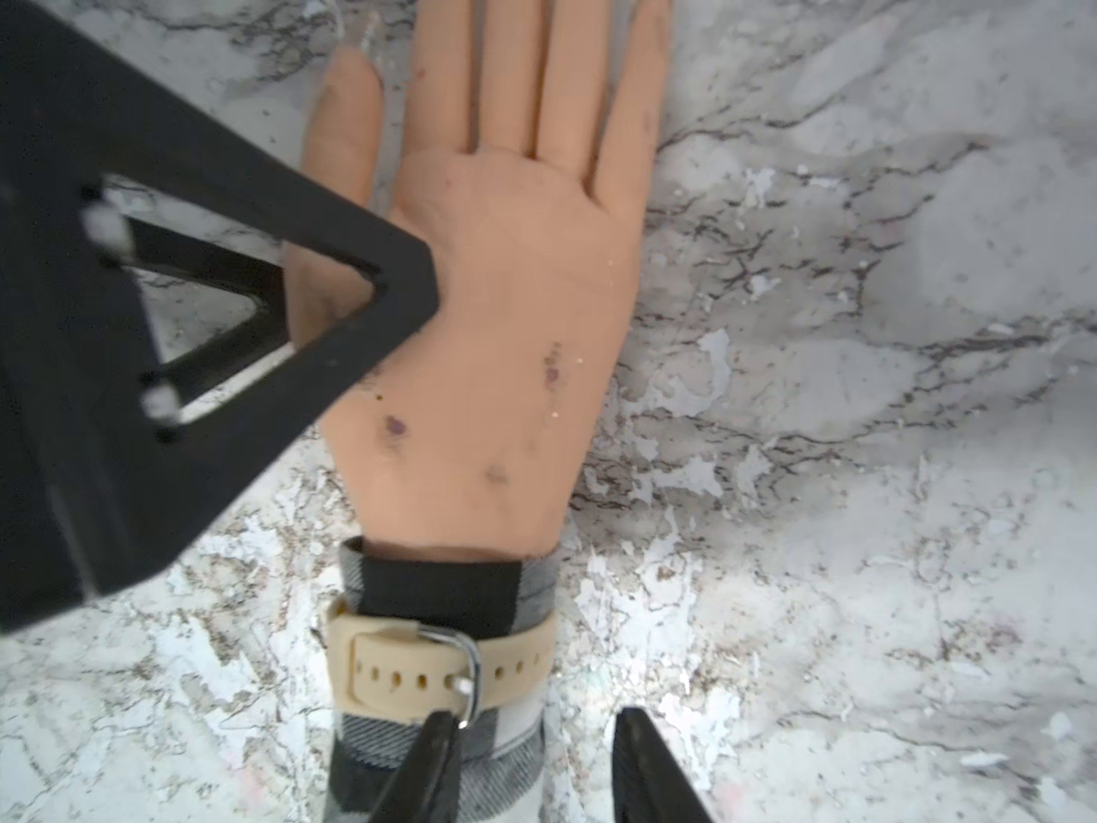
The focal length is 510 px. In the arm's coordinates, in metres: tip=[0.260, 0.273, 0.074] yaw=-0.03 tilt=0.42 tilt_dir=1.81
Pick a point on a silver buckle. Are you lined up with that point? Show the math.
Silver buckle: pixel (470, 685)
Where the gripper would land: (537, 678)
Gap right in the picture ≈ -0.013 m
Gap up in the picture ≈ 0.003 m
Picture right, in the arm's axes = (cos(yaw), sin(yaw)) = (cos(-0.03), sin(-0.03)) = (1.000, -0.030)
Picture up, in the arm's axes = (-sin(yaw), cos(yaw)) = (0.030, 1.000)
Move = gap right × picture right + gap up × picture up = -0.013 × (1.000, -0.030) + 0.003 × (0.030, 1.000) = (-0.013, 0.003) m
New position = tip + move = (0.260, 0.273) + (-0.013, 0.003) = (0.247, 0.276) m
Distance to move = √((-0.013)² + 0.003²) = 0.013 m
Lined up (within 0.02 m)? 0.013 < 0.02, so yes
